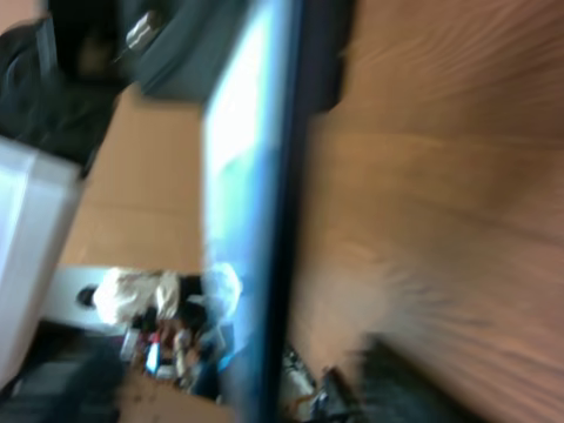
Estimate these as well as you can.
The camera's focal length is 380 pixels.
In this image, the depth of the surface at <8, 376> is roughly 283 millimetres.
Looking through the camera, the surface at <31, 366> is about 309 millimetres away.
Out of the surface at <86, 233> and the surface at <401, 115>, the one further from the camera is the surface at <86, 233>.
Of the surface at <360, 203> and the surface at <174, 149>, the one with the larger depth is the surface at <174, 149>.
Measured from the camera, the surface at <482, 140> is 380 millimetres away.
